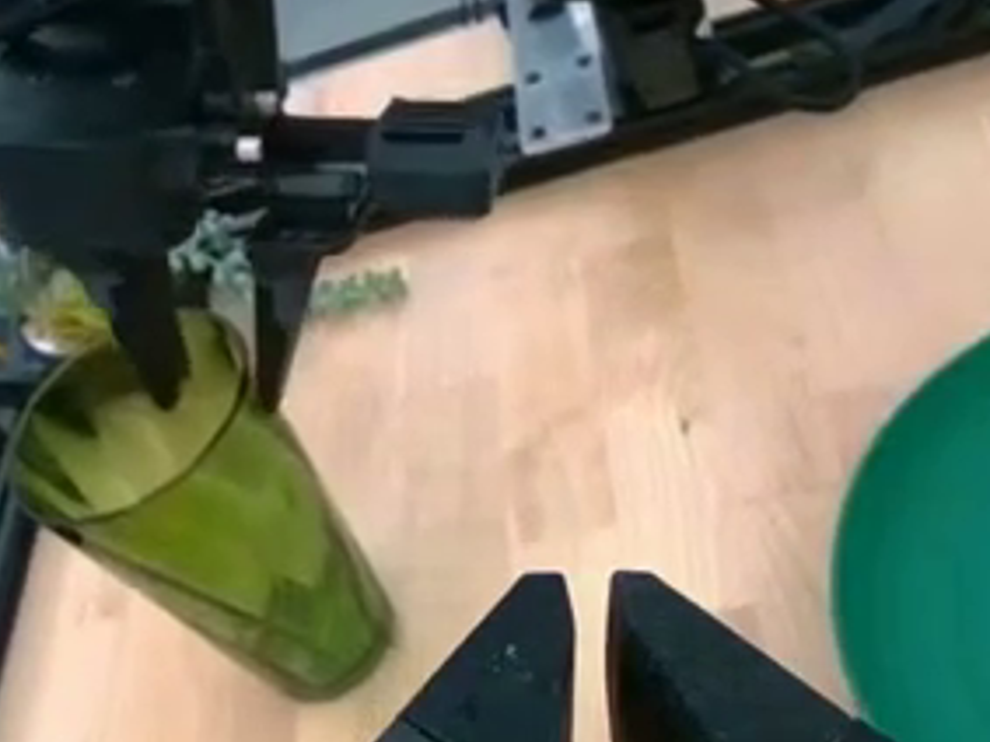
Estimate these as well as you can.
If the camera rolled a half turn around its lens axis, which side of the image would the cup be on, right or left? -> right
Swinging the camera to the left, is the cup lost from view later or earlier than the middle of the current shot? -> later
